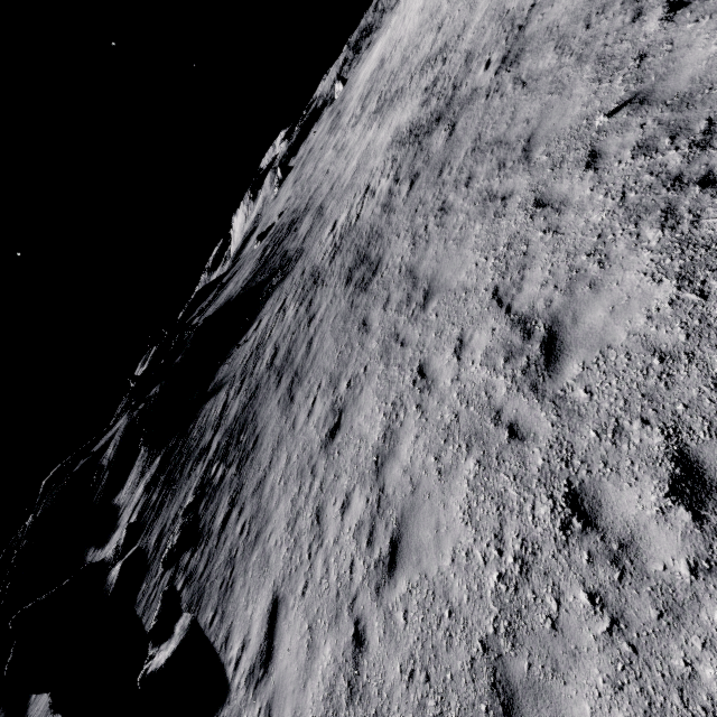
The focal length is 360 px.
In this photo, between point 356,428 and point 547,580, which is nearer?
point 547,580

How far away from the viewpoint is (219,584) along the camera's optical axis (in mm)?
10602

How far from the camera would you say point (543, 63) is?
980 cm

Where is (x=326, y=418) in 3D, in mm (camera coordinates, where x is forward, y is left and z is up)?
(10305, 918, -1723)

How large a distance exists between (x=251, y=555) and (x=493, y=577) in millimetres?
7711

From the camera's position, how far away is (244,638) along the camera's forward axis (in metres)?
8.37

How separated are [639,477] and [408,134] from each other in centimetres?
1870

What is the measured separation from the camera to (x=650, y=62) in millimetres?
6547

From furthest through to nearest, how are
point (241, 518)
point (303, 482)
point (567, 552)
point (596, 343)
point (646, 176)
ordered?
point (241, 518) → point (303, 482) → point (646, 176) → point (596, 343) → point (567, 552)

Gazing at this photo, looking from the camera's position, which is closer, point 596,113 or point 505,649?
point 505,649

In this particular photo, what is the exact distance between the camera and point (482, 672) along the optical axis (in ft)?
13.5

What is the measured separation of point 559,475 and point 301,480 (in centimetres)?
690

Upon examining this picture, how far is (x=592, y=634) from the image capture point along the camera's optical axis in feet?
11.5

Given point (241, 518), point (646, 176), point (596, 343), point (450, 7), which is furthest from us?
point (450, 7)

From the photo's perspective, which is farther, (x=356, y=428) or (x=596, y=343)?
(x=356, y=428)

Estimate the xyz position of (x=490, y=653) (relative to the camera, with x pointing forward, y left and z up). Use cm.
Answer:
(414, -152, -341)

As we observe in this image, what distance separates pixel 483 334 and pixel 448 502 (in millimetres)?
3092

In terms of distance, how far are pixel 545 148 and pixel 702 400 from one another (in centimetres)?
666

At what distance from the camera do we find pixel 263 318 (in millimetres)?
23172

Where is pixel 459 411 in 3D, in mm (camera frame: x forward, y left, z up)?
(6312, -1785, -937)

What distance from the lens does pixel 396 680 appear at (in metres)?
4.91

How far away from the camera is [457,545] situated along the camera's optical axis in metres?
5.12

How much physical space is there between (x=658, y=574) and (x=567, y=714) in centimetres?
158
